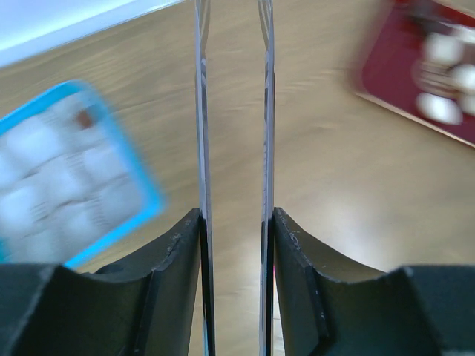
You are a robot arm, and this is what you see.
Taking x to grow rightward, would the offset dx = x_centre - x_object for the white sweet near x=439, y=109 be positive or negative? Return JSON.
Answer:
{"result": "negative"}
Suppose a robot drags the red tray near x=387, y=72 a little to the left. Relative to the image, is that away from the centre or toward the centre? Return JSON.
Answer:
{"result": "toward the centre"}
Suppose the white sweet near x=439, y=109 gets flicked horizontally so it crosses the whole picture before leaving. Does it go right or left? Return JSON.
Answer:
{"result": "left"}
